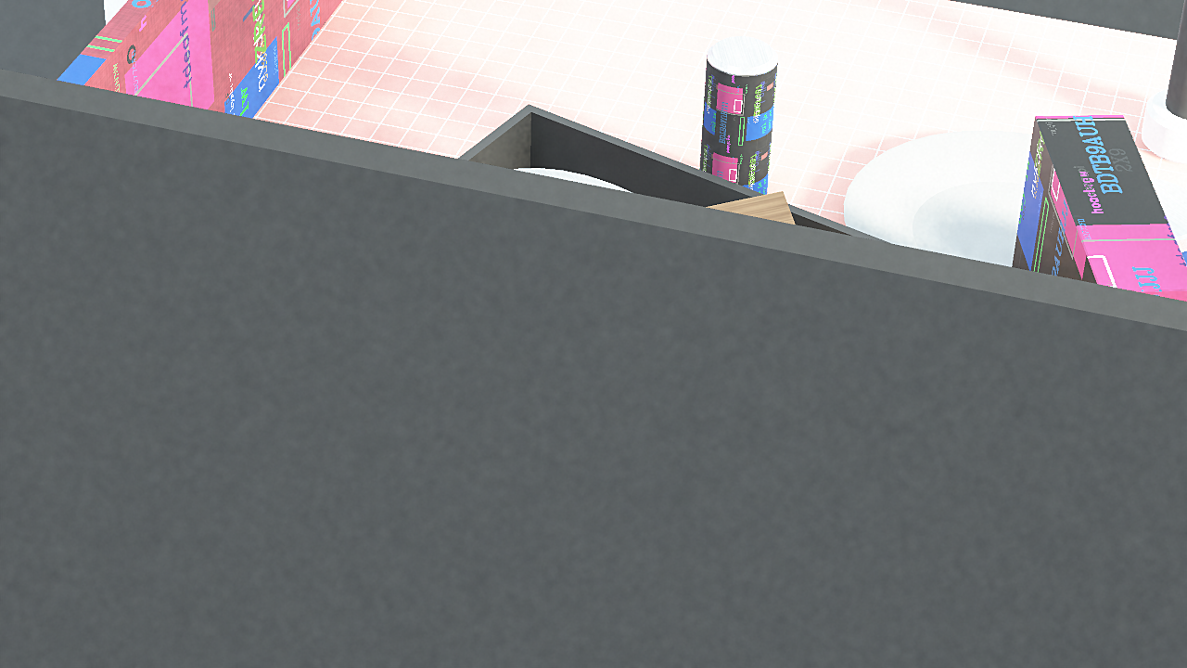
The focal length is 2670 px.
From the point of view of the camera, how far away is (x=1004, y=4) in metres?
3.985

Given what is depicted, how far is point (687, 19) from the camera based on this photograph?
7.479ft

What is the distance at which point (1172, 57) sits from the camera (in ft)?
7.392

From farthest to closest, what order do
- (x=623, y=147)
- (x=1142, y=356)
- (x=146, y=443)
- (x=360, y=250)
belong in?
(x=623, y=147) > (x=146, y=443) > (x=360, y=250) > (x=1142, y=356)

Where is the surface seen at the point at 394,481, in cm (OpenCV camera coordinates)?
(-9.2, 6.8, 123.2)

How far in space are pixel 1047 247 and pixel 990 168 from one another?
0.488 metres

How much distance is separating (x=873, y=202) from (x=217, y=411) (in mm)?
902

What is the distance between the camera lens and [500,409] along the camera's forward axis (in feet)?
3.897

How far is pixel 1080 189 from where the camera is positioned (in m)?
1.575

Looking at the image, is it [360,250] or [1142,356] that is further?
[360,250]

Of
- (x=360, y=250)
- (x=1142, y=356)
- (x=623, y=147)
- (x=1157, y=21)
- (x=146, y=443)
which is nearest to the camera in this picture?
(x=1142, y=356)

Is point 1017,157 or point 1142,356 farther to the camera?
point 1017,157

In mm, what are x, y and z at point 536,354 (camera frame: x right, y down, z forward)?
(-25, 9, 1163)

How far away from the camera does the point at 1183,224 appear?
179.8cm

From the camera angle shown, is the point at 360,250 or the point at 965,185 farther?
the point at 965,185

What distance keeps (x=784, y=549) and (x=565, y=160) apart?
2.864 ft

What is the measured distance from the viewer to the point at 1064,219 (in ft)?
5.160

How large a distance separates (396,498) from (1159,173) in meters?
1.046

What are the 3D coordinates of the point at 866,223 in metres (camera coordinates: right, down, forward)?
(0.207, -0.084, 2.019)

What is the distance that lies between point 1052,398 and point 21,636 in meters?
0.573

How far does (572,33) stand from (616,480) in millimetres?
1110

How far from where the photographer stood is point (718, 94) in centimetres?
198.0

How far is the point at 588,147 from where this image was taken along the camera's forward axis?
2.002m
